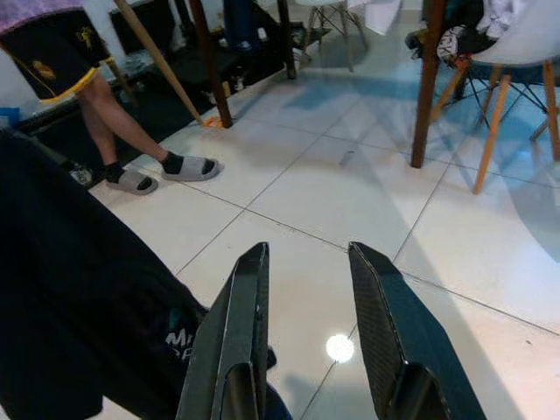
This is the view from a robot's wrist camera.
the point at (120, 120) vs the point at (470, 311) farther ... The point at (120, 120).
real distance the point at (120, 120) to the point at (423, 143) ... 1.073 m.
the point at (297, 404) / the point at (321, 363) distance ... 0.105 m.
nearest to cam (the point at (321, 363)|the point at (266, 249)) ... The point at (266, 249).
